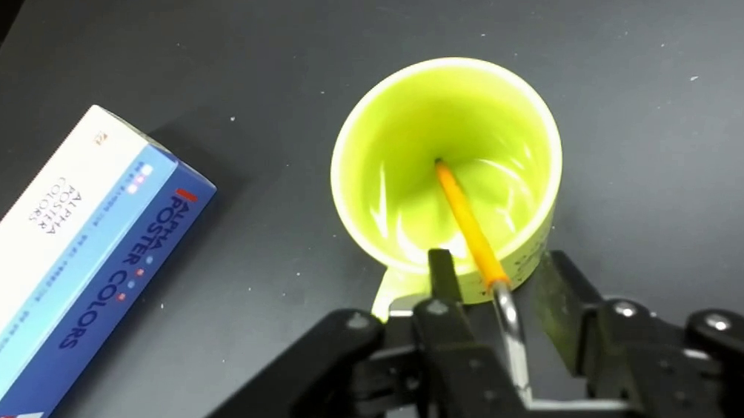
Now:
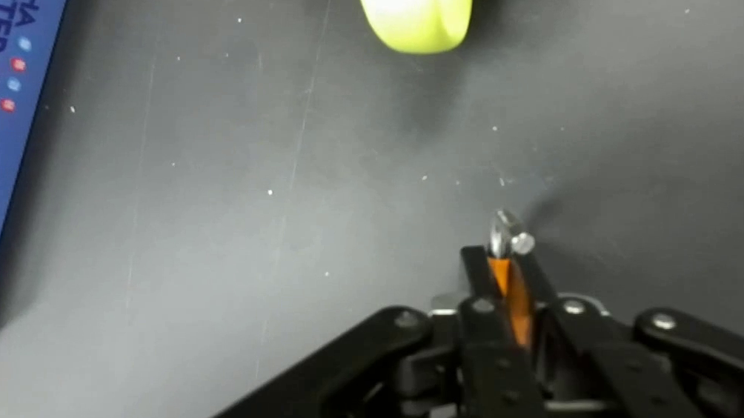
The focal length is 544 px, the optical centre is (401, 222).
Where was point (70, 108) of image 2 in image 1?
[161, 305]
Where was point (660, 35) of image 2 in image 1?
hidden
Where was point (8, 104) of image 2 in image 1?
[122, 296]
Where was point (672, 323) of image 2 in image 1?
on the gripper
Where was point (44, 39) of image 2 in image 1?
[161, 257]
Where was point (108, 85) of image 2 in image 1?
[193, 295]
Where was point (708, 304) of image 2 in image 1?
out of view
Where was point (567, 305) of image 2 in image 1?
on the gripper
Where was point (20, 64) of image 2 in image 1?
[141, 271]
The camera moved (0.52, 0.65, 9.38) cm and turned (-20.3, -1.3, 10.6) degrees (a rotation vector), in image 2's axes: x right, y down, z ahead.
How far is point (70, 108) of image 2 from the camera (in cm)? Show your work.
Match in image 1: (161, 305)
Lens distortion: small
Without the rotation = (161, 305) rotated by (20.3, 1.3, -10.6) degrees = (178, 153)
Disparity in x = 178 − 70 = 108 px
Pixels from centre = 178 − 401 = -223 px
Depth = (focal length × move right − pixels from centre × move ahead) ÷ disparity = (544 × 0.52 − (-223) × 9.38) ÷ 108 = (282.88 − (-2091.74)) ÷ 108 = 2374.62 ÷ 108 = 22.0 cm
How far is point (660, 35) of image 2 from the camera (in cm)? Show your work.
Match in image 1: hidden, so can't triangulate
Estimated depth ≈ 16.9 cm
